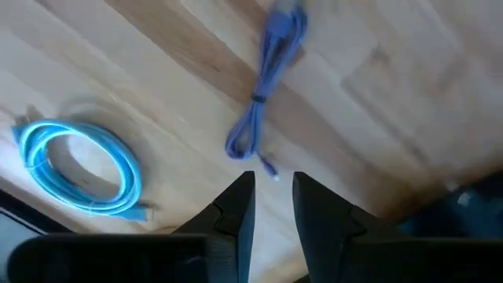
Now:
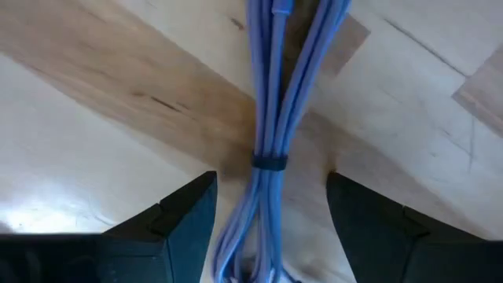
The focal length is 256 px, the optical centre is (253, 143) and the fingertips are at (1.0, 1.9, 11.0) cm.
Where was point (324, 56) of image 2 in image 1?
[287, 60]
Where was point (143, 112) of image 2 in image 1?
[206, 71]
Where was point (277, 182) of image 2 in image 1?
[262, 109]
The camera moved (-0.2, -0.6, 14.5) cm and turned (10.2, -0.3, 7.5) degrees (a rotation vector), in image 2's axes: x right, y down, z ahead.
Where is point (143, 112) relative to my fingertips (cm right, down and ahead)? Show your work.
Match in image 1: (206, 71)
Lens distortion: small
With the camera's turn undone = (206, 71) rotated by (-10.2, 0.3, -7.5) degrees = (203, 125)
Parallax in x = 203 - 143 = 60 px
Pixels from centre = 203 - 253 = -50 px
Depth = (focal length * move right - pixels from centre * move ahead) / parallax = (256 * (-0.2) - (-50) * 14.5) / 60 = (-51.2 - (-725)) / 60 = 673.8 / 60 = 11.2 cm
Right of the camera = (x - centre x) * depth / focal length = (143 - 253) * 11.2 / 256 = -4.8 cm
Down from the camera = (y - centre y) * depth / focal length = (112 - 143) * 11.2 / 256 = -1.4 cm
Offset = (right, down, depth) - fingertips = (-4.8, -1.4, 11.2) - (1.0, 1.9, 11.0) = (-5.8, -3.3, 0.2) cm
Would closing now pinch that exact spot? no
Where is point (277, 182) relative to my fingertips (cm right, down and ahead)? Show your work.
Match in image 1: (262, 109)
Lens distortion: small
With the camera's turn undone = (262, 109) rotated by (-10.2, 0.3, -7.5) degrees = (262, 154)
Parallax in y = 154 - 182 = -28 px
Pixels from centre = 154 - 143 = 11 px
Depth = (focal length * move down - pixels from centre * move ahead) / parallax = (256 * (-0.6) - 11 * 14.5) / (-28) = (-153.6 - 159.5) / (-28) = -313.1 / (-28) = 11.2 cm
Right of the camera = (x - centre x) * depth / focal length = (277 - 253) * 11.2 / 256 = 1.0 cm
Down from the camera = (y - centre y) * depth / focal length = (182 - 143) * 11.2 / 256 = 1.7 cm
Offset = (right, down, depth) - fingertips = (1.0, 1.7, 11.2) - (1.0, 1.9, 11.0) = (0.0, -0.2, 0.2) cm
Would closing now pinch that exact spot? yes
